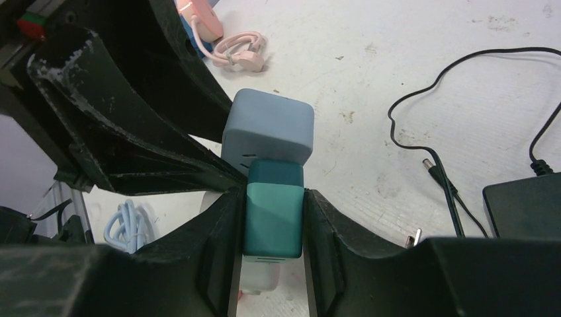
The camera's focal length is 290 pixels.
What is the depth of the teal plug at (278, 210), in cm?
12.9
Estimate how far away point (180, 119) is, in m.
0.176
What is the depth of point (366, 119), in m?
0.291
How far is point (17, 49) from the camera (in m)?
0.089
